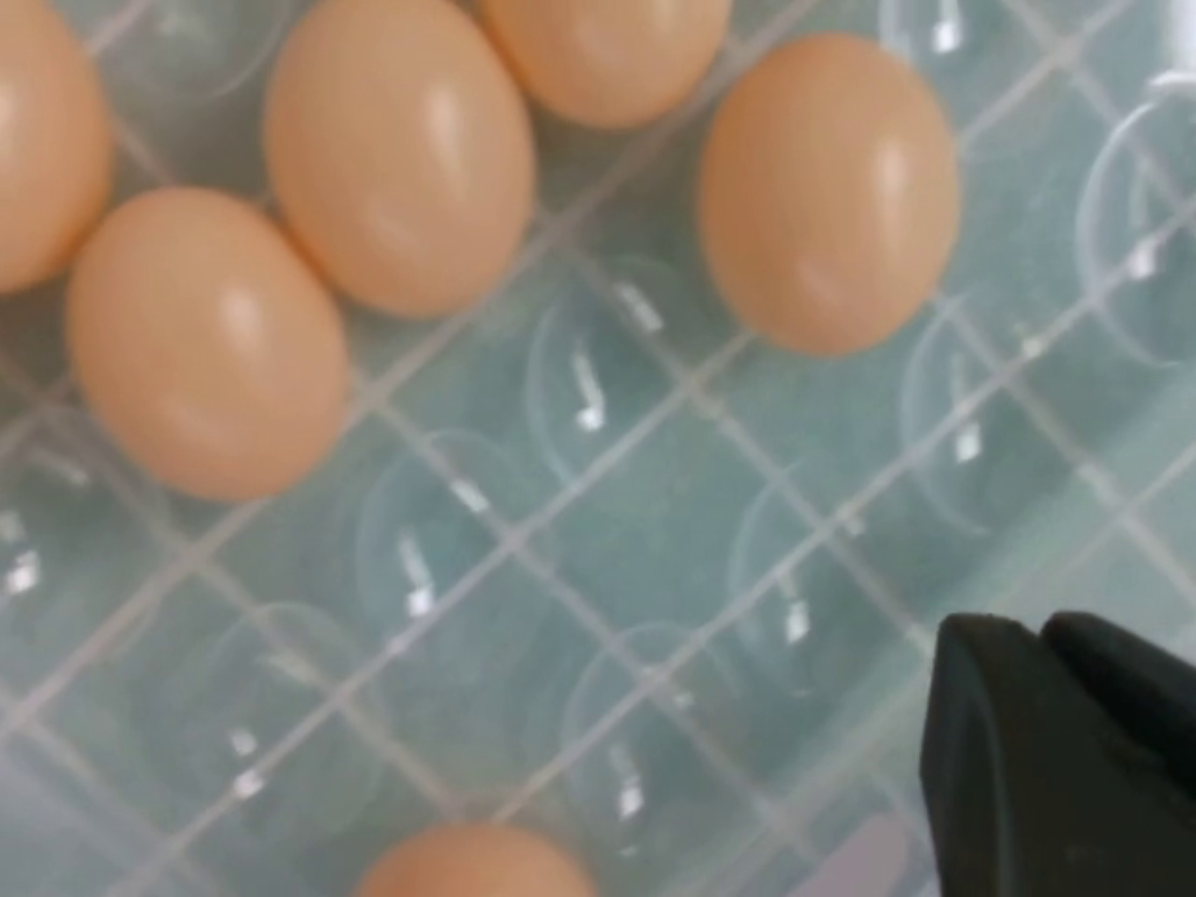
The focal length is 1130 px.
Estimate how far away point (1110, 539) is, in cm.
23.0
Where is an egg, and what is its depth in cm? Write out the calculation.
Position in the image: (828, 182)
Opposite edges: (699, 195), (959, 195)
Apparent span = 959 − 699 = 260 px
Physical span ≈ 4.3 cm
Depth = focal length × physical span / apparent span = 1130 × 4.3 / 260 = 18.7 cm
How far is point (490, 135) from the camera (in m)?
0.180
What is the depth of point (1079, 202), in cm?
22.3
